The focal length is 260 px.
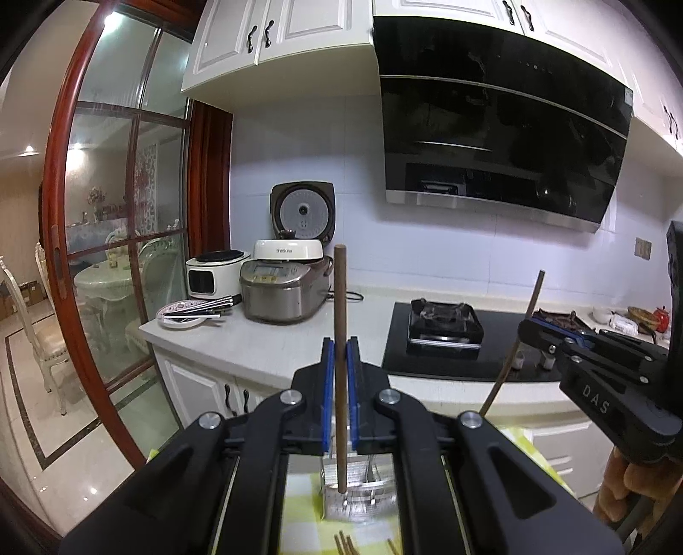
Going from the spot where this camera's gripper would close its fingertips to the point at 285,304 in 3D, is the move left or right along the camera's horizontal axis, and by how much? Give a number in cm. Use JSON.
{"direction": "left", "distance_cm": 16.1}

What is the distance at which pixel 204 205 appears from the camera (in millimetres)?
1078

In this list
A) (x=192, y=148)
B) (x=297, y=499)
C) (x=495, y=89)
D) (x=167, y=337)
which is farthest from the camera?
(x=192, y=148)

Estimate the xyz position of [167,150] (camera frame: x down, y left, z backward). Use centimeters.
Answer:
(-55.7, 73.9, -83.9)

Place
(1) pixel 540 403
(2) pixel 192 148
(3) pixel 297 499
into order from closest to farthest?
(3) pixel 297 499
(1) pixel 540 403
(2) pixel 192 148

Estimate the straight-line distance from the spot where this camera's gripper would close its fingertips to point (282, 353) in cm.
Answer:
53.6

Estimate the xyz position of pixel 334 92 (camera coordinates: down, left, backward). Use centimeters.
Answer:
(-74.0, 2.7, -83.8)

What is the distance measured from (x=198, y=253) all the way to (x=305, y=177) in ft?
1.965

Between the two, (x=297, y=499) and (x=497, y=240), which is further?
(x=497, y=240)

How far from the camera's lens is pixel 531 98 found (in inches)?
18.11

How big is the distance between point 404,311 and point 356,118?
75.8 cm

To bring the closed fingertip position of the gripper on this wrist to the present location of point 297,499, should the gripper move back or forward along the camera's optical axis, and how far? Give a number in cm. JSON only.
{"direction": "forward", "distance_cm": 19.7}

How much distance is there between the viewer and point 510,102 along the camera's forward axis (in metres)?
0.501

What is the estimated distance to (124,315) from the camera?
2.449 ft

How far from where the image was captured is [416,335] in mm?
676

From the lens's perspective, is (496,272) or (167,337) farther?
(496,272)

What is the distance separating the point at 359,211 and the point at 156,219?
2.751ft

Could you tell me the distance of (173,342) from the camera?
632 millimetres

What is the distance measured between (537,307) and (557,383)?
52.6cm

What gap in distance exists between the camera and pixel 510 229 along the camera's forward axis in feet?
2.802

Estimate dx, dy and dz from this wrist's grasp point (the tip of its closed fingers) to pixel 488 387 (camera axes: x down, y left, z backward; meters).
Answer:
(0.196, -0.323, -0.348)

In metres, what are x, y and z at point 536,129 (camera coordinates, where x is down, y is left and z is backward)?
(-0.455, -0.584, -0.524)

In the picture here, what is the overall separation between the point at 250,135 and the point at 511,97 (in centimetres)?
104.5

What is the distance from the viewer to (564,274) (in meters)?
0.827

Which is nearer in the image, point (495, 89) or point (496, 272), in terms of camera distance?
point (495, 89)

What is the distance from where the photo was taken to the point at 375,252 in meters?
1.022

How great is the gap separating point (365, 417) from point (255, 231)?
3.806ft
